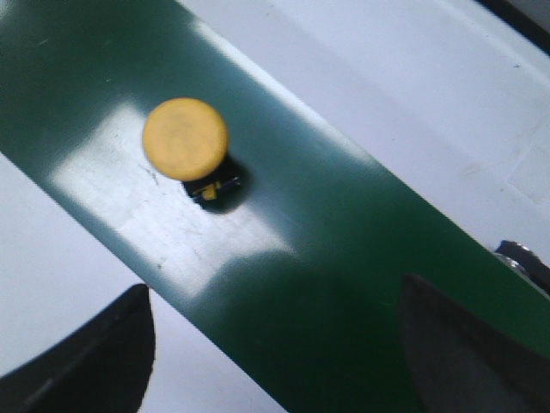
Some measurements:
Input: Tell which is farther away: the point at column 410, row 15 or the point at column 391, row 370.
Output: the point at column 410, row 15
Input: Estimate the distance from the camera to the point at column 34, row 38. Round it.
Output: 27 centimetres
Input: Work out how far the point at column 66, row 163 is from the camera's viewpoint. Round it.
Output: 26 centimetres
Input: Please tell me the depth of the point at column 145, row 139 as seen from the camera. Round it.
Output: 19 centimetres
